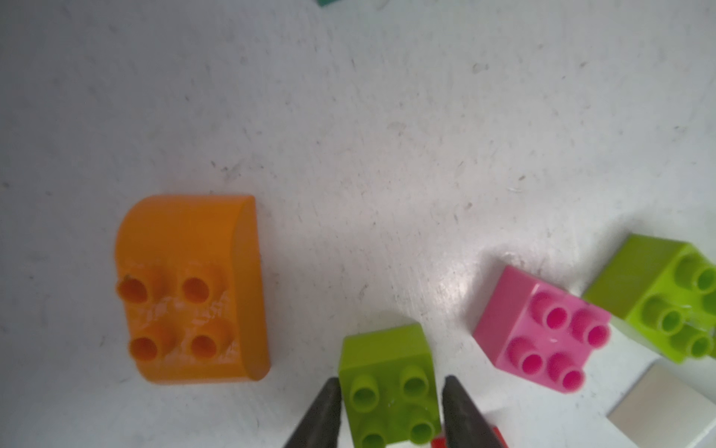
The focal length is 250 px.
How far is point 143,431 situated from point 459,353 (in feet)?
0.435

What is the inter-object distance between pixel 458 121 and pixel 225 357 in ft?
0.343

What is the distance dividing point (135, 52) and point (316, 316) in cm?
9.9

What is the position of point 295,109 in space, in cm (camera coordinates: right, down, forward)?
(-2.8, -4.1, 8.3)

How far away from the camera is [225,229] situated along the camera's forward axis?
73mm

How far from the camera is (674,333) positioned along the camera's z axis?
89 millimetres

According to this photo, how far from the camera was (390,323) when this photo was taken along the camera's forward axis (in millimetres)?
99

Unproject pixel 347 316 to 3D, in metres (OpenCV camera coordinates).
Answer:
(-0.013, 0.028, 0.098)

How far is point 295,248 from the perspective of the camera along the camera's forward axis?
3.61 inches

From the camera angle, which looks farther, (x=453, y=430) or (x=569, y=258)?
(x=569, y=258)

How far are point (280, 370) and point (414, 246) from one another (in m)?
0.071

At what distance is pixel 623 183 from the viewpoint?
0.095 metres

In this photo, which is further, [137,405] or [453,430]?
[137,405]

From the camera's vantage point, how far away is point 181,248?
0.071 meters

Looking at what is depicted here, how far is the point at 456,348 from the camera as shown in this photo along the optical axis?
103 millimetres

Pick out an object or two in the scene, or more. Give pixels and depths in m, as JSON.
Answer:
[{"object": "pink brick", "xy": [543, 329], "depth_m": 0.085}, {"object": "table", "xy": [387, 136], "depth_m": 0.087}, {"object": "lime brick", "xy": [385, 349], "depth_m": 0.086}]

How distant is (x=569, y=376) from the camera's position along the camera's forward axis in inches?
3.50
